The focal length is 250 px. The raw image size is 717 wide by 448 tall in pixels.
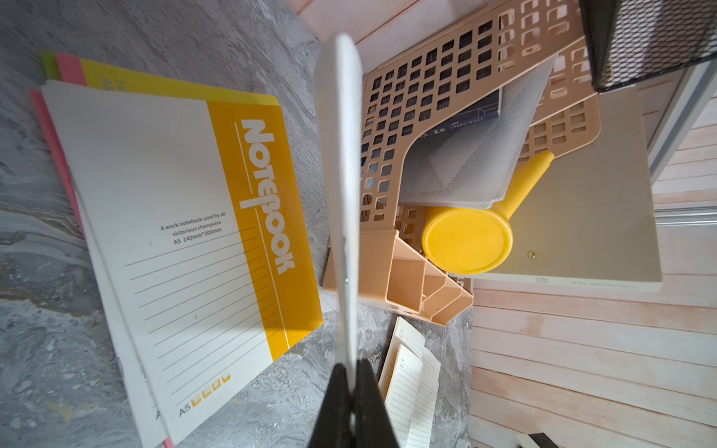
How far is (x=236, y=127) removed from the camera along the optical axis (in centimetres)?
21.5

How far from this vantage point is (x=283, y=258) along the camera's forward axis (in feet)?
0.798

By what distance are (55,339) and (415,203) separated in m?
0.304

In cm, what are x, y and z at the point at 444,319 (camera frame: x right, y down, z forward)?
(18.3, 16.9, 50.1)

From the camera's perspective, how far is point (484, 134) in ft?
0.856

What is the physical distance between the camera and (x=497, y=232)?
26.2 centimetres

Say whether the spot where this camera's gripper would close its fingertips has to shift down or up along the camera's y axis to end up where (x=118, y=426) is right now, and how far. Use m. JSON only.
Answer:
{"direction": "down", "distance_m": 0.066}

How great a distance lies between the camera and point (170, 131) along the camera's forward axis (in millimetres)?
177

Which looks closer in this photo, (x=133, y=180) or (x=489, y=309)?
(x=133, y=180)

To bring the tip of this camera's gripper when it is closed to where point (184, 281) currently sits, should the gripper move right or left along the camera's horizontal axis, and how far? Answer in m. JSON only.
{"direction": "left", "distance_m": 0.116}

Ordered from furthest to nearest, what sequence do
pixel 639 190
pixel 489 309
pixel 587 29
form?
pixel 489 309
pixel 639 190
pixel 587 29

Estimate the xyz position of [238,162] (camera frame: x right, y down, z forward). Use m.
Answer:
(-0.096, -0.053, 0.214)

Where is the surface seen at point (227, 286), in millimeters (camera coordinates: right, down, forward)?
(-98, 43, 198)

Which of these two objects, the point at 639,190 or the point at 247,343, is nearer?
the point at 247,343

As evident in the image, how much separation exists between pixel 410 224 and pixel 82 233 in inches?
12.05

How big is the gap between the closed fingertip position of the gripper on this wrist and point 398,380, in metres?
0.342

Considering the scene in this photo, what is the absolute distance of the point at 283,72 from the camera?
0.271 meters

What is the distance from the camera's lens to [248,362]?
0.687 feet

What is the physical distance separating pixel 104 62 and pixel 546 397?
3.446 ft

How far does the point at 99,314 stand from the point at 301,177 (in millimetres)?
193

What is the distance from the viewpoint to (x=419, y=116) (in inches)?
11.64

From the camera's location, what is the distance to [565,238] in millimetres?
313

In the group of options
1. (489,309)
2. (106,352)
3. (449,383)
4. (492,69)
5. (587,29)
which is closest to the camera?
(106,352)

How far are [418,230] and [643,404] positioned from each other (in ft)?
2.586

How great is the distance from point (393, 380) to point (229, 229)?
1.041 feet

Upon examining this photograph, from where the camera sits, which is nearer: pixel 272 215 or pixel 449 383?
pixel 272 215

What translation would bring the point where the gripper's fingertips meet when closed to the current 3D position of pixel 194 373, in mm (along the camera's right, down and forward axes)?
(-111, 44, 81)
